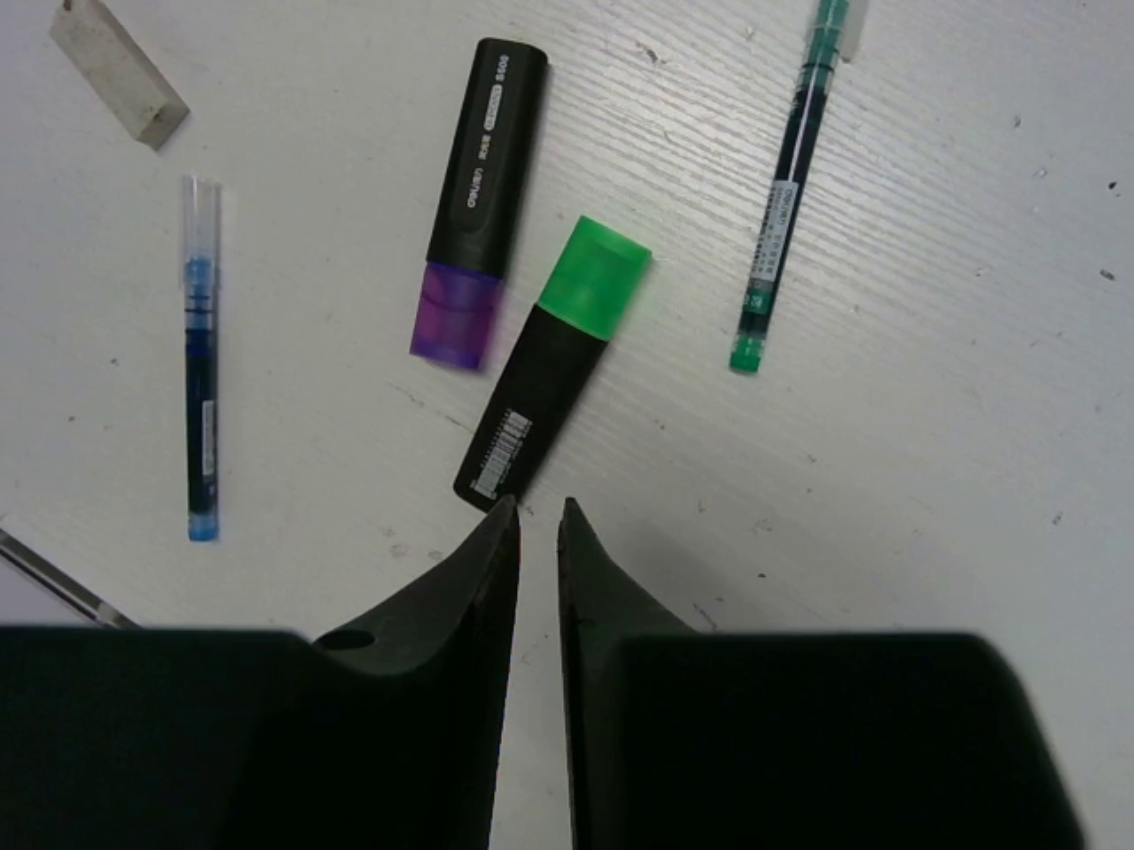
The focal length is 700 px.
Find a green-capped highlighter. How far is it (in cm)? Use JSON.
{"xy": [576, 314], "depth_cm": 22.2}
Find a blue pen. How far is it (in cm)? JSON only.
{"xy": [199, 193], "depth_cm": 25.9}
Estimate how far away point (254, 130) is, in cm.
25.3
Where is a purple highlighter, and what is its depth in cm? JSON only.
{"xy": [482, 193], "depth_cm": 22.4}
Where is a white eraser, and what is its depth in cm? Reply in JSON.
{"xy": [89, 34], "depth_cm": 25.0}
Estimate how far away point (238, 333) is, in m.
0.267
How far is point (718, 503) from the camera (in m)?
0.236
